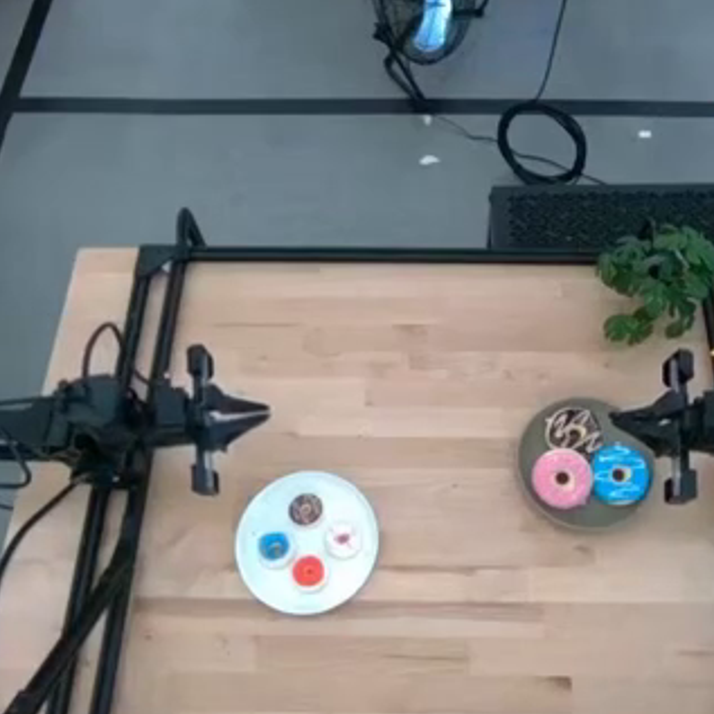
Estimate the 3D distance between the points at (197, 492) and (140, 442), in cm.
9.8
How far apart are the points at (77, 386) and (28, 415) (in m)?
0.122
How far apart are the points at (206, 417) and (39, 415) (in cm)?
19.7
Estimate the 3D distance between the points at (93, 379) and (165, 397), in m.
0.080
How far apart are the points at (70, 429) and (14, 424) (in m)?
0.086
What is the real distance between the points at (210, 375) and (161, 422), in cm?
13.6
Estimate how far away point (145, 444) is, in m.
0.865
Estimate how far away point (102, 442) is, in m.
0.856
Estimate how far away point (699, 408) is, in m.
0.854
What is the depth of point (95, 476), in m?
0.925
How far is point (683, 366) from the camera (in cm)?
86.8
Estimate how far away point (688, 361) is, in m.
0.870
